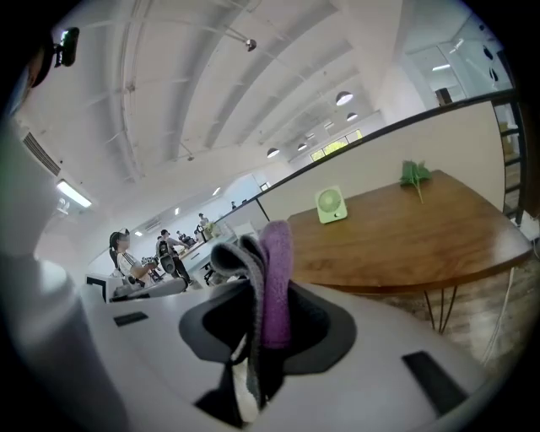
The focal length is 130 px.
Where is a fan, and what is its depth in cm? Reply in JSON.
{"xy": [330, 204], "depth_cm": 55.9}
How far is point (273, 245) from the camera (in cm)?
10.5
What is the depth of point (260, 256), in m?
0.098
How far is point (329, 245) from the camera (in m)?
0.425
